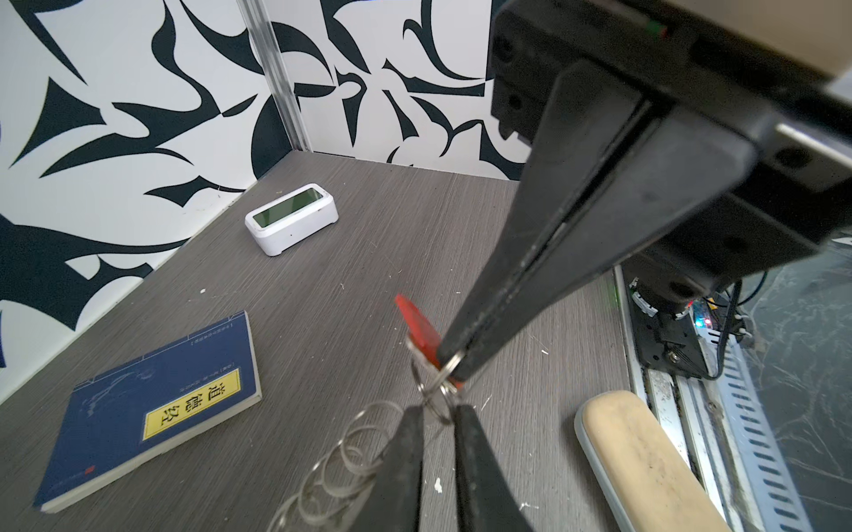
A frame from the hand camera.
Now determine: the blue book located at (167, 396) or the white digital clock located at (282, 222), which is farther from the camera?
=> The white digital clock
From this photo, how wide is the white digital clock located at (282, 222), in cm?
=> 8.0 cm
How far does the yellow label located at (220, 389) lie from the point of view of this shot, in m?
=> 0.338 m
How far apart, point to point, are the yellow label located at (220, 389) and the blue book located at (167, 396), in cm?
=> 5.7 cm
